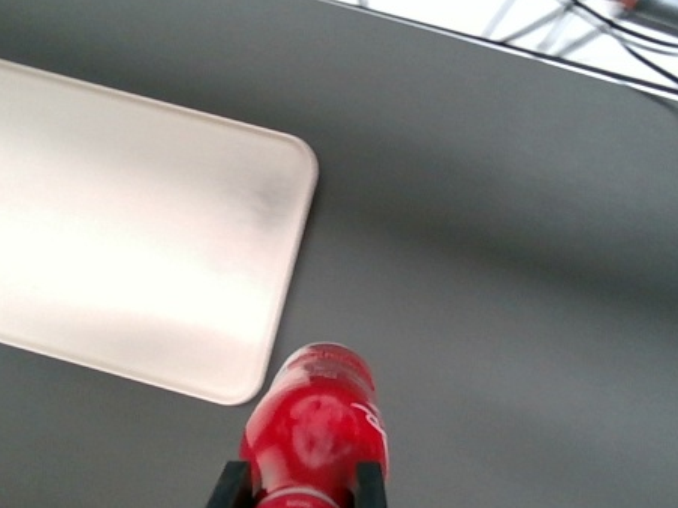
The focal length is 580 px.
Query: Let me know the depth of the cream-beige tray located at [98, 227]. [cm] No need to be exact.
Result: 57 centimeters
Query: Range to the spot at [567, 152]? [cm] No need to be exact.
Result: 56 centimeters
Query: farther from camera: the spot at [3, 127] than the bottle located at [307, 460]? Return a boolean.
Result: true
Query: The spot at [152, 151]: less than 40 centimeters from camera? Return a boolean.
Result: false
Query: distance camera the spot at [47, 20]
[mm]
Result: 572 millimeters
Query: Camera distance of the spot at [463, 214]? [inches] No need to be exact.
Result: 22 inches
